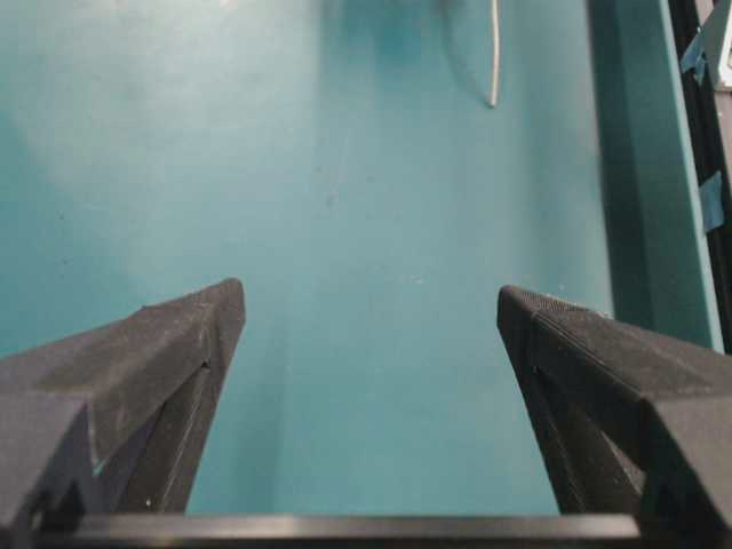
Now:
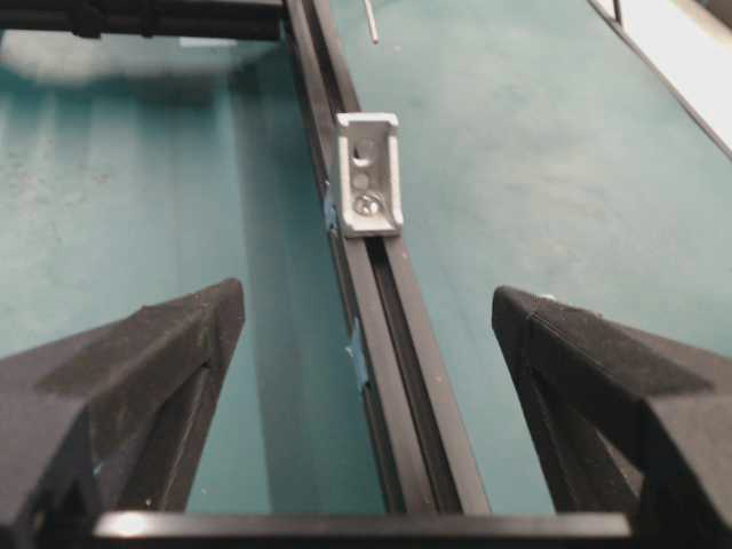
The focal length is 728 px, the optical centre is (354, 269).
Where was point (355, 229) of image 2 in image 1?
[725, 84]
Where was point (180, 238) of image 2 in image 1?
[533, 55]
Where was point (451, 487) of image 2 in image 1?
out of view
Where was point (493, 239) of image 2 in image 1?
out of view
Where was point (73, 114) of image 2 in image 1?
out of view
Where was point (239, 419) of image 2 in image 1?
[589, 233]
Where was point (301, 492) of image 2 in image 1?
[638, 302]
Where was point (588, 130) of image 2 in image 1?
out of view
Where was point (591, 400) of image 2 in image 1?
on the gripper
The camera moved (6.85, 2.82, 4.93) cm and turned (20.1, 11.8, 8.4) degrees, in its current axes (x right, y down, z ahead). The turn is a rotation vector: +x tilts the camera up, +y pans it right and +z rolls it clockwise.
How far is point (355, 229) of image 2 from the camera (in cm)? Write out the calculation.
In image 1: (725, 84)
Lens distortion: small
Corrected for the turn = (725, 84) rotated by (-20.1, -11.8, -8.4) degrees = (533, 311)
Disparity in x = 533 - 355 = 178 px
Pixels from centre = 533 - 354 = 179 px
Depth = (focal length * move right - pixels from centre * move ahead) / disparity = (728 * 6.85 - 179 * 4.93) / 178 = (4986.8 - 882.47) / 178 = 4104.33 / 178 = 23.1 cm
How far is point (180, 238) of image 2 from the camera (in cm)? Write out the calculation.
In image 1: (533, 55)
Lens distortion: small
Corrected for the turn = (533, 55) rotated by (-20.1, -11.8, -8.4) degrees = (362, 307)
Disparity in x = 362 - 180 = 182 px
Pixels from centre = 362 - 354 = 8 px
Depth = (focal length * move right - pixels from centre * move ahead) / disparity = (728 * 6.85 - 8 * 4.93) / 182 = (4986.8 - 39.44) / 182 = 4947.36 / 182 = 27.2 cm
